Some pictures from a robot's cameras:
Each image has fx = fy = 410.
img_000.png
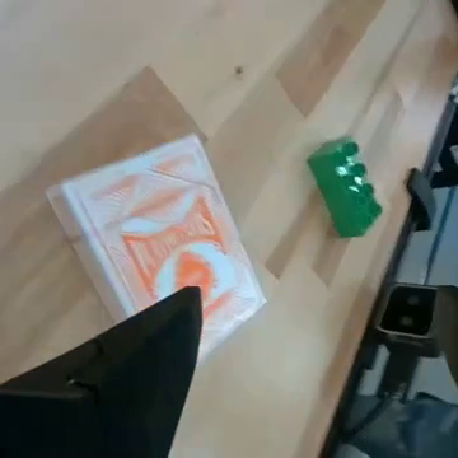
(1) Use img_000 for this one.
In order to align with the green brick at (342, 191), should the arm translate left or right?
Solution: Right
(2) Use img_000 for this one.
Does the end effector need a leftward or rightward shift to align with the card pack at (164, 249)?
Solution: Left
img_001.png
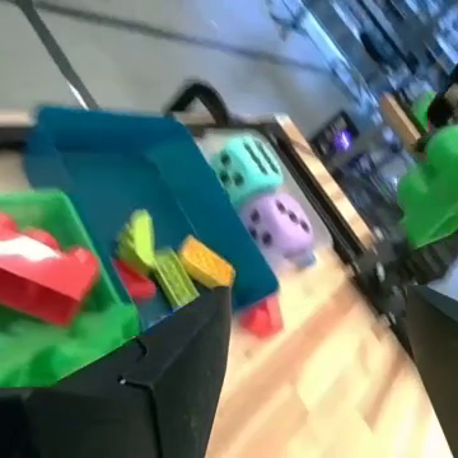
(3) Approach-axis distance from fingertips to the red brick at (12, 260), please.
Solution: 15.8 cm
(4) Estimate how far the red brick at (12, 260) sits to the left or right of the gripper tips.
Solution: Left 19.9 cm
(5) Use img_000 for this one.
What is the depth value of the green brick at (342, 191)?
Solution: 28.0 cm
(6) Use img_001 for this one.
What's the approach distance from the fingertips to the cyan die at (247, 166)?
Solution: 43.8 cm
